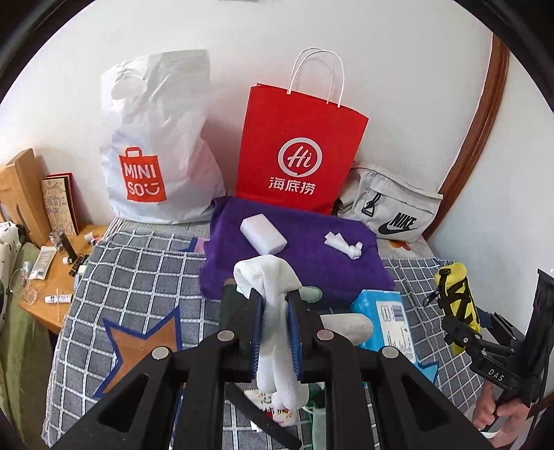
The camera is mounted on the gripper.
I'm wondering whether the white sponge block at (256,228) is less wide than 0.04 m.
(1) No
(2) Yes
1
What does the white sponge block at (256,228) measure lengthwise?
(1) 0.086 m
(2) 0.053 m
1
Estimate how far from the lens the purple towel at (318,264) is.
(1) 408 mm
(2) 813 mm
1
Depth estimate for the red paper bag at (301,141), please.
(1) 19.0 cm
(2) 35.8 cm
2
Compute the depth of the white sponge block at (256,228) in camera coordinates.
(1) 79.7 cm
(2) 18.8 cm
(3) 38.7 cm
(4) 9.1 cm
3
